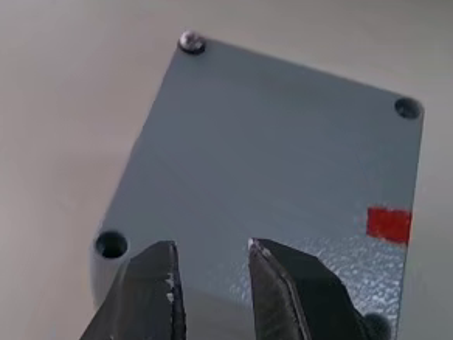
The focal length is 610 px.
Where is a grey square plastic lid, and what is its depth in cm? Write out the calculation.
Position in the image: (256, 146)
Edge pixels: (121, 180), (404, 263)
Apparent span = √((404 − 121)² + (263 − 180)²) = 295 px
Actual span ≈ 7.0 cm
Distance from the camera = focal length × actual span ÷ apparent span = 610 × 7.0 ÷ 295 = 14.5 cm
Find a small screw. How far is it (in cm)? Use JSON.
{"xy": [191, 42], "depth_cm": 17.1}
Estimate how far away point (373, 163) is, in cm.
15.6
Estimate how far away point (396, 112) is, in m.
0.164
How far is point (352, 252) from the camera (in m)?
0.144
